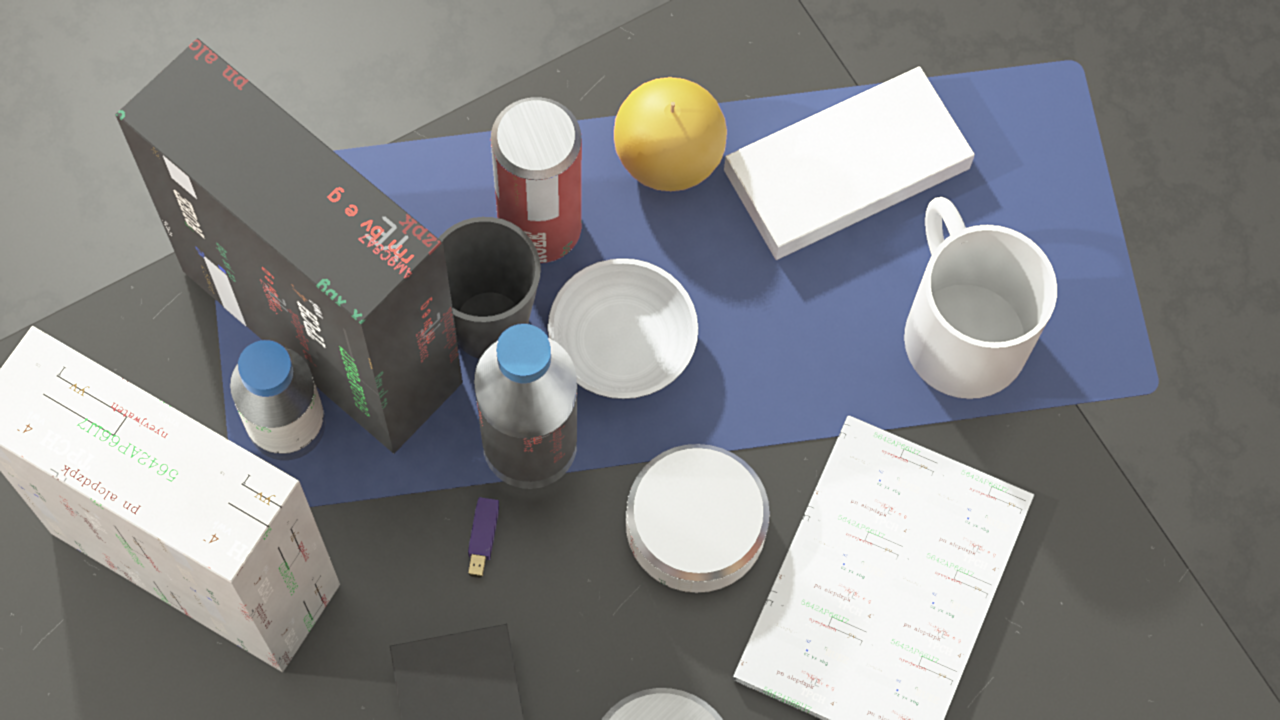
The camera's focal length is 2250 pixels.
Which would the camera see as farther away: the bottle @ (277, 401) or the point at (1141, 217)? Answer: The point at (1141, 217).
what depth is the cup @ (489, 279) at
(Unit: meters) Answer: Estimated at 1.40 m.
Who's farther from the camera here, the can @ (539, 173) or the point at (453, 72)? Answer: The point at (453, 72) is farther.
Is it the case that the point at (46, 413) is closer to the camera than the point at (1003, 172)? Answer yes or no. Answer: yes
Estimate the camera's range to the point at (815, 648). (Unit: meters) Answer: Roughly 1.33 m.
